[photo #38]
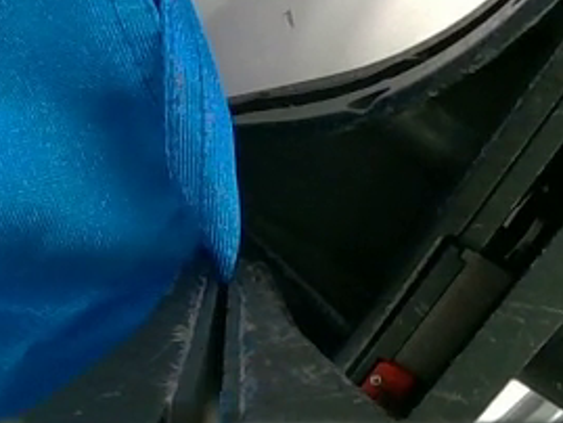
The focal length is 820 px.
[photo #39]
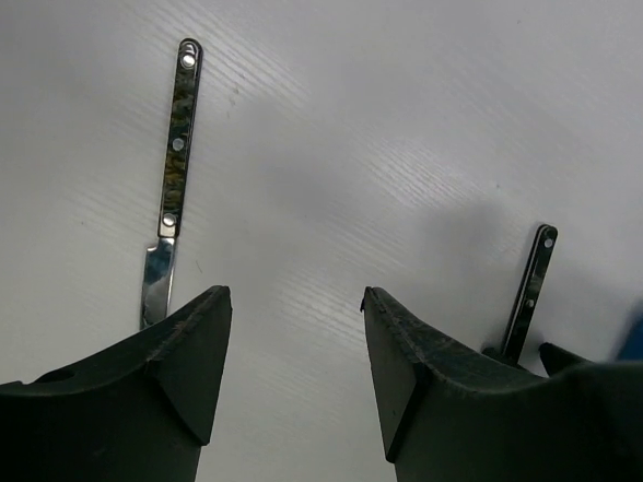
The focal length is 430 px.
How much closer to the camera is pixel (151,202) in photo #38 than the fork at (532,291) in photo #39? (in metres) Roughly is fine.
0.13 m

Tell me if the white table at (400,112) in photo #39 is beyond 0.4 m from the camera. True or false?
false

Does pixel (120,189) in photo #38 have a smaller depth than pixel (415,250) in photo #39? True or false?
true

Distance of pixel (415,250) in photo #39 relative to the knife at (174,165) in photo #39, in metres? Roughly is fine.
0.17 m

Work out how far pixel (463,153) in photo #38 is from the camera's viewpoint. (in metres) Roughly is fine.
0.15 m

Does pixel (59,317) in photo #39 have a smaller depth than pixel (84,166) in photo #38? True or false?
false

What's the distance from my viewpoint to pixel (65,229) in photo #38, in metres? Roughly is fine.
0.19 m

